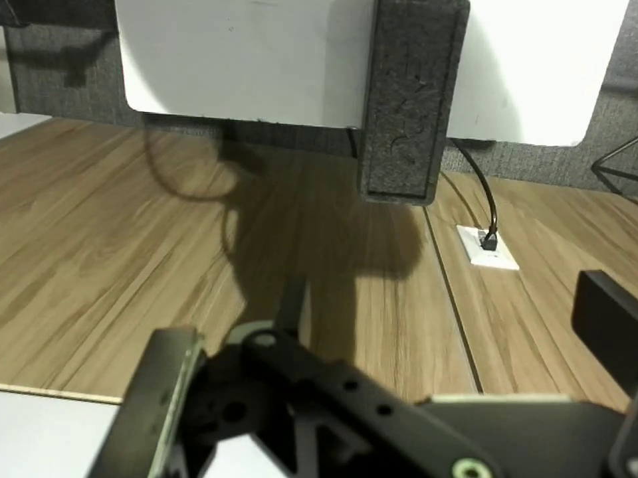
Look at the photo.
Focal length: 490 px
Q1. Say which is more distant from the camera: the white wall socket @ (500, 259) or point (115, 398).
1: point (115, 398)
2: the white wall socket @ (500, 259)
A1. 2

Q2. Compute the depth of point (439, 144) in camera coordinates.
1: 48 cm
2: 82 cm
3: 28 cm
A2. 3

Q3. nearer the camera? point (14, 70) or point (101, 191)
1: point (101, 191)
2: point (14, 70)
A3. 1

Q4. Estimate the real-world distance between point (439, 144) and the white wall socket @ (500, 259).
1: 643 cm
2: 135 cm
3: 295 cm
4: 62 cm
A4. 4

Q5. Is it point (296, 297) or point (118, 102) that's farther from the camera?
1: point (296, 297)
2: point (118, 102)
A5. 2

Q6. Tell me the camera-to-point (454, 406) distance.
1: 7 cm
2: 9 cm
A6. 2

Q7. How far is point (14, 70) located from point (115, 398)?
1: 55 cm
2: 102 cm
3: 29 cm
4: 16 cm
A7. 2

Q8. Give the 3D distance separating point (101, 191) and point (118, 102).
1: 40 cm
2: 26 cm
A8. 1

